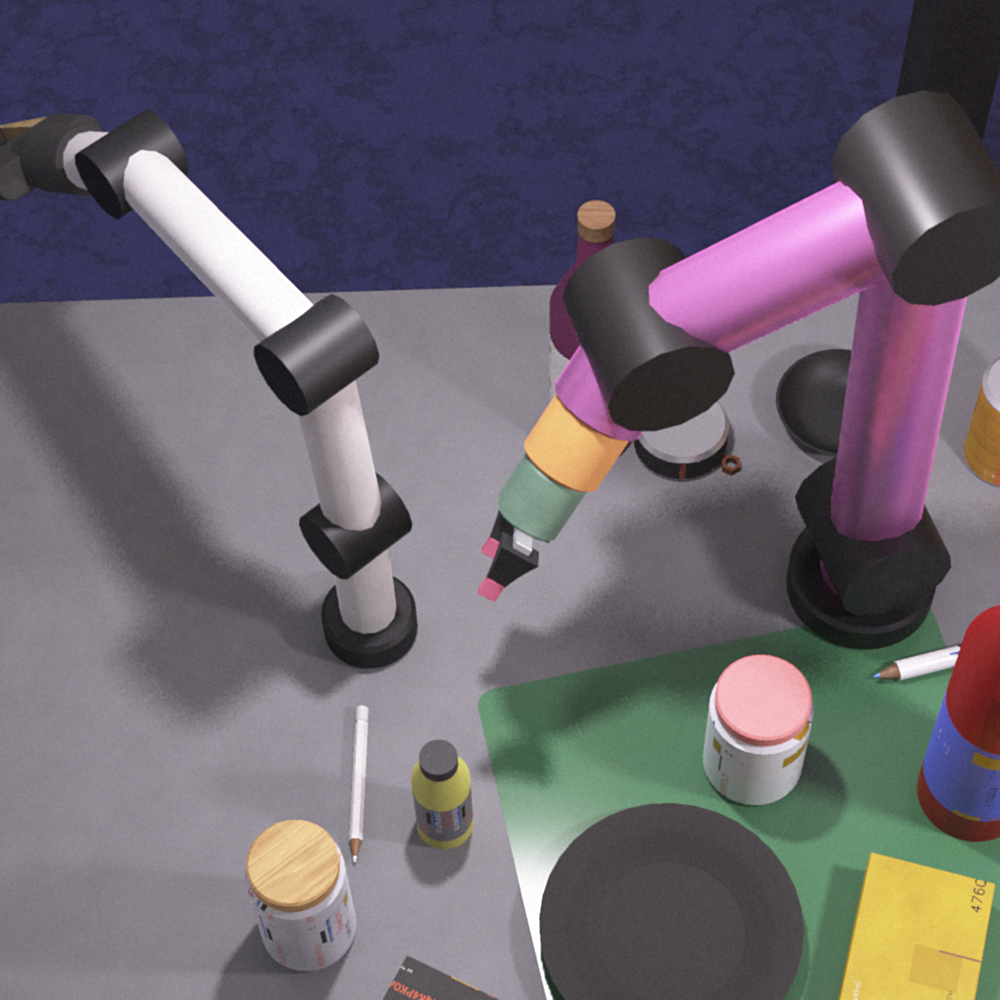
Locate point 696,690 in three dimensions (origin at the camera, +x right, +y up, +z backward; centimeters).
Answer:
(16.6, -16.1, -179.6)

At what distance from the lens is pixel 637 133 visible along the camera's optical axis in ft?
10.440

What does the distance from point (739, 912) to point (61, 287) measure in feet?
5.611

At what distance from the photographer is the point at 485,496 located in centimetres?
190.9

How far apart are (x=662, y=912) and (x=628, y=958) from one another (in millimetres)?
47

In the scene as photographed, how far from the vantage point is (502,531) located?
165.6 centimetres

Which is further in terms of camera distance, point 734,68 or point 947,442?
point 734,68

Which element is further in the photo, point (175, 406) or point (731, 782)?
point (175, 406)

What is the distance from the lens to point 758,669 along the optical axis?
1.672 metres

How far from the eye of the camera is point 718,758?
1697 millimetres

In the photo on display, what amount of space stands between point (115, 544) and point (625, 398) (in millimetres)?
583

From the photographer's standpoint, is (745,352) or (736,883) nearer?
(736,883)

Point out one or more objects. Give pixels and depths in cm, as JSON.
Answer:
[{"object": "pencil", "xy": [358, 779], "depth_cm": 174.8}, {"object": "jar", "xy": [300, 895], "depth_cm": 156.3}]

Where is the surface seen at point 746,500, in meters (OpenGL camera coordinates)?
(0.221, 0.000, -1.900)

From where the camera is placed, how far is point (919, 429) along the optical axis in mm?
1583

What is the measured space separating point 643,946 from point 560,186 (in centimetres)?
167.0

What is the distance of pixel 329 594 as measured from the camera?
1.817 meters

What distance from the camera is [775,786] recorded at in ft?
5.600
